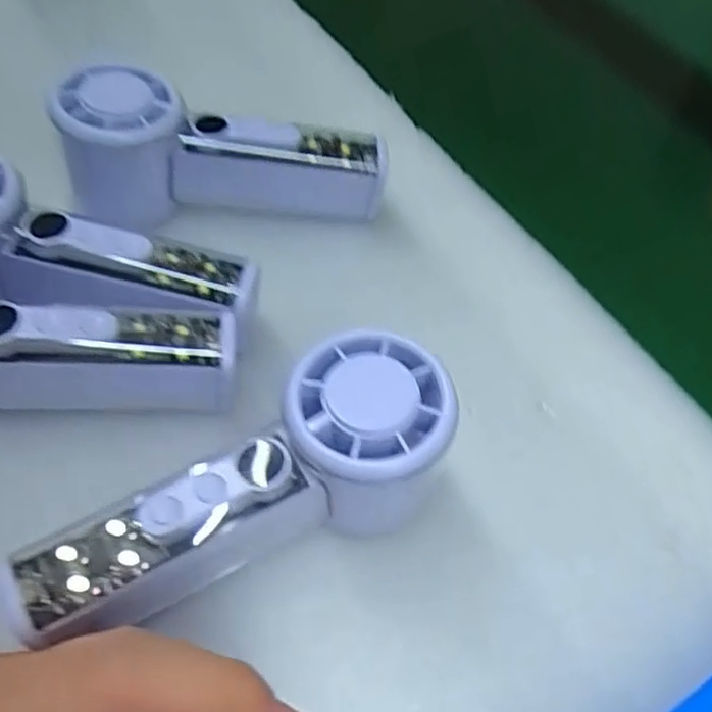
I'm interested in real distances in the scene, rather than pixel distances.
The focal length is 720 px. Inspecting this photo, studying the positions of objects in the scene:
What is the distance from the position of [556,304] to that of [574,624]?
0.518ft

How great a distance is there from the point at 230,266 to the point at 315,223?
0.081m

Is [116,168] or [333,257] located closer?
[116,168]

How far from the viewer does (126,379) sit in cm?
27.6

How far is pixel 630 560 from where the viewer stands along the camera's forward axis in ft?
0.917

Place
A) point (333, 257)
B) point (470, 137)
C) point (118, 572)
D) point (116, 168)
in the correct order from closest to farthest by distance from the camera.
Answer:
1. point (118, 572)
2. point (116, 168)
3. point (333, 257)
4. point (470, 137)

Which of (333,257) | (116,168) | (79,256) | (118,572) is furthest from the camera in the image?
(333,257)

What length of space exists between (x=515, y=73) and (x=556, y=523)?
69.6cm

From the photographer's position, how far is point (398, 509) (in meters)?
0.267

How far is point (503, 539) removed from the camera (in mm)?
275

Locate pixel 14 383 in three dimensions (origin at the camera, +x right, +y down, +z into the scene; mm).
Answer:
(-126, 10, 267)

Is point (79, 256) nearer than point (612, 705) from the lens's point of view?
No

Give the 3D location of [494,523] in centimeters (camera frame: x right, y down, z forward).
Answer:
(5.3, 6.4, 27.8)

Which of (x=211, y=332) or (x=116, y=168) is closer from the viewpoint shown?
(x=211, y=332)

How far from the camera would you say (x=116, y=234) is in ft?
0.964

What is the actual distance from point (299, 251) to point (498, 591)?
8.04 inches

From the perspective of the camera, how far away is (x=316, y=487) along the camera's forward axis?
0.241 meters

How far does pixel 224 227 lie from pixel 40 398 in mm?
135

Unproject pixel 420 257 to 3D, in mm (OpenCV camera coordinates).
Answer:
(36, -54, 399)

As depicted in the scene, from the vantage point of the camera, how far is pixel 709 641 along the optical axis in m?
0.264

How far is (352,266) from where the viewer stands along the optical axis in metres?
0.399

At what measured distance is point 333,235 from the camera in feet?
1.231

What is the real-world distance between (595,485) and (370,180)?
172 millimetres
